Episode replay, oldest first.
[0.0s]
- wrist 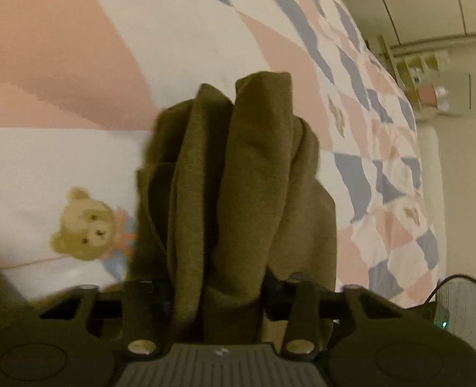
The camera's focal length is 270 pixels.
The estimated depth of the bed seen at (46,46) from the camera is 90 millimeters.
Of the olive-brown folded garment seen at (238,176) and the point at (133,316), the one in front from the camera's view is the point at (133,316).
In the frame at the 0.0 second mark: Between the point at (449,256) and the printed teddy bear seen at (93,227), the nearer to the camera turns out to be the printed teddy bear seen at (93,227).
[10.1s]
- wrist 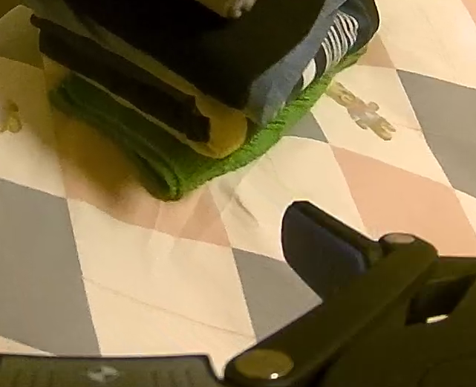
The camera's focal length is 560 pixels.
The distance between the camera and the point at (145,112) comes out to 434 millimeters.
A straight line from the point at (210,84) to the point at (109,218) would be 168 millimeters long.
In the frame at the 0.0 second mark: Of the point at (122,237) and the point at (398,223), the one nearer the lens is the point at (122,237).
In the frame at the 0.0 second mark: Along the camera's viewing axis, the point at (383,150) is 702 millimeters out.
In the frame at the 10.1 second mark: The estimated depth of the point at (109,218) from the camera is 435 millimeters.
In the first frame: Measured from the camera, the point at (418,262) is 598 millimeters away.
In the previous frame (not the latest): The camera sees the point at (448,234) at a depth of 1035 millimeters.
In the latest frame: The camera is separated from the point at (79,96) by 461 millimeters.
